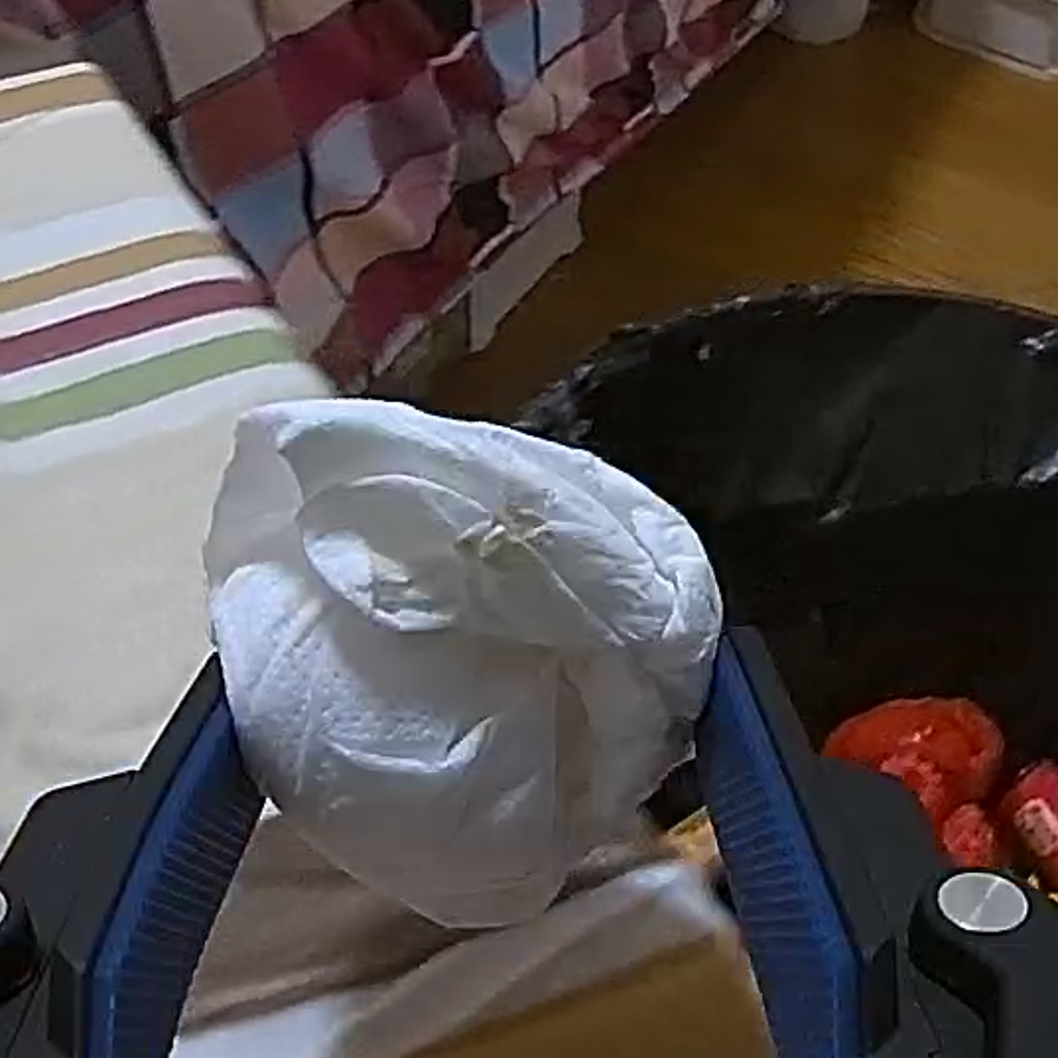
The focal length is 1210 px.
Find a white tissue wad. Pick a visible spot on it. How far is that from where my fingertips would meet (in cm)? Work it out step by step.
Where the fingertips would meet: pixel (468, 695), depth: about 13.1 cm
White tissue wad: pixel (456, 651), depth: about 10.6 cm
Ahead = object depth - fingertip depth = 10.6 - 13.1 = -2.5 cm
Right of the fingertips: about -0.1 cm
Down from the fingertips: about -1.1 cm
Straight-line distance = sqrt(ahead^2 + right^2 + down^2) = sqrt((-2.5)^2 + (-0.1)^2 + (-1.1)^2) = 2.7 cm
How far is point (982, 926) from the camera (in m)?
0.07
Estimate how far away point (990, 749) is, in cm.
33.5
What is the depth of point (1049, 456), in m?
0.35
